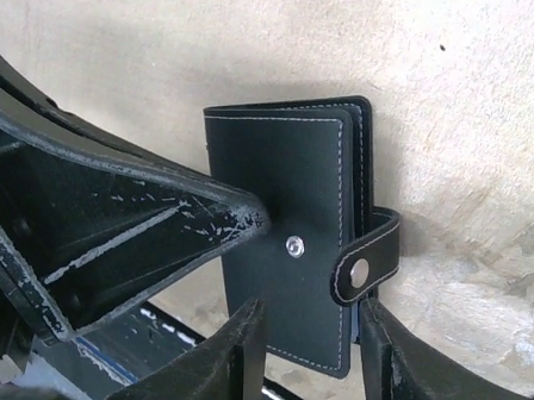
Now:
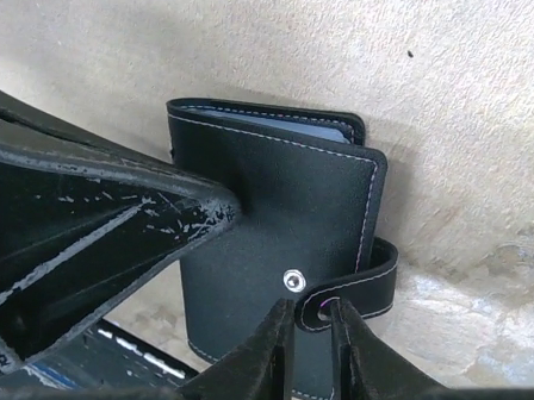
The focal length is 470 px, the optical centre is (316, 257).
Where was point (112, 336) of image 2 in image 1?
[174, 330]
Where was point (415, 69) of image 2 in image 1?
[447, 61]
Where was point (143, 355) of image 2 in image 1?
hidden
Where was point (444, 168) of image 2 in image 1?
[475, 150]
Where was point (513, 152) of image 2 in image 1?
out of view
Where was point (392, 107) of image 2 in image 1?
[427, 97]
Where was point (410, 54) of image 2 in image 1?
[442, 47]
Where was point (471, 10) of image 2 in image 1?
[495, 4]
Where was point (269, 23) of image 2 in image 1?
[322, 31]
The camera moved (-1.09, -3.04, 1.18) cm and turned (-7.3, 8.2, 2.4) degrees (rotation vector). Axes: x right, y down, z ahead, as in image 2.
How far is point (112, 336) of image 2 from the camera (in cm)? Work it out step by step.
Same point in image 1: (174, 330)
Lens distortion: small
With the camera's turn undone = (174, 330) rotated by (7.3, -8.2, -2.4) degrees = (101, 279)
Disparity in y = 279 - 336 = -57 px
Pixels from centre = 279 - 257 = 22 px
Depth = (focal length × move down - pixels from centre × move ahead) / disparity = (470 × (-3.04) - 22 × 1.18) / (-57) = (-1428.8 - 25.96) / (-57) = -1454.76 / (-57) = 25.5 cm
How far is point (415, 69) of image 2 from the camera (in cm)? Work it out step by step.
Same point in image 1: (447, 61)
Lens distortion: small
With the camera's turn undone = (447, 61) rotated by (7.3, -8.2, -2.4) degrees = (373, -11)
Disparity in y = -11 - 69 = -80 px
Pixels from centre = -11 - 257 = -268 px
Depth = (focal length × move down - pixels from centre × move ahead) / disparity = (470 × (-3.04) - (-268) × 1.18) / (-80) = (-1428.8 - (-316.24)) / (-80) = -1112.56 / (-80) = 13.9 cm
